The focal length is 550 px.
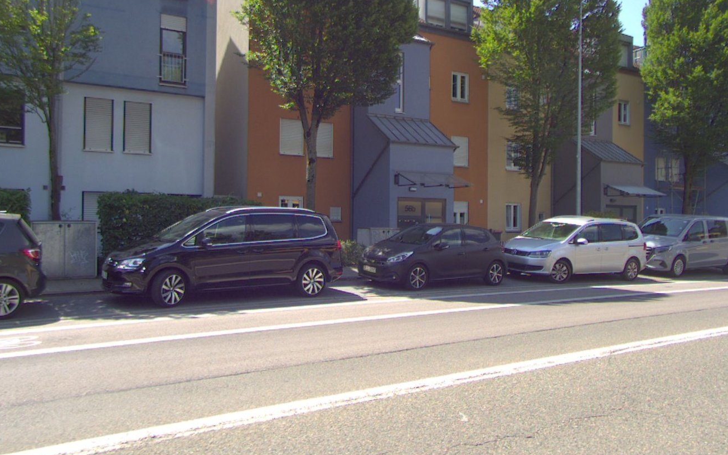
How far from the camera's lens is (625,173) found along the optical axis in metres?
26.3

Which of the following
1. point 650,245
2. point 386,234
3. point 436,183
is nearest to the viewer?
point 386,234

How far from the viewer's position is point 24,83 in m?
11.8

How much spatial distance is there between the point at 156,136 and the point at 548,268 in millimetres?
12048

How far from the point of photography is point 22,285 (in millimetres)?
8135

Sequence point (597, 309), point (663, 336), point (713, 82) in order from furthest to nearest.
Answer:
1. point (713, 82)
2. point (597, 309)
3. point (663, 336)

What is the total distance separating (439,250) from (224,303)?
18.0ft

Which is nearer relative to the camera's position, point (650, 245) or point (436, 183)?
point (650, 245)

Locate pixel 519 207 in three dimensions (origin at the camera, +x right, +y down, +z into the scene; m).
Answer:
(7.13, -0.90, 26.27)

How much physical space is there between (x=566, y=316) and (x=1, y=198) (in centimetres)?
1088

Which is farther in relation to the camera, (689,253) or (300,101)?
(689,253)

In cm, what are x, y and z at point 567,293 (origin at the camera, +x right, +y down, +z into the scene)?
(411, 127, 1168)

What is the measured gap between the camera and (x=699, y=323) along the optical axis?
25.9ft

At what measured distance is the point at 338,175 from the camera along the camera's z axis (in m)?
21.0

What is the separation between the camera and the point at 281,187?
1973 cm

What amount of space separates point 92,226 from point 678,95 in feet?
84.7

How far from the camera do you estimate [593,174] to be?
25332 mm

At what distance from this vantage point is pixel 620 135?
99.3 feet

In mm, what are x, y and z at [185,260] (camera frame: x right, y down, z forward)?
(-3198, 570, 9594)

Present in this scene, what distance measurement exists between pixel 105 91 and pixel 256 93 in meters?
5.26

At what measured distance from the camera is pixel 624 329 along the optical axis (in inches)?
296

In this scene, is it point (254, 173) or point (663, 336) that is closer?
point (663, 336)

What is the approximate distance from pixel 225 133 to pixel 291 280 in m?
11.3
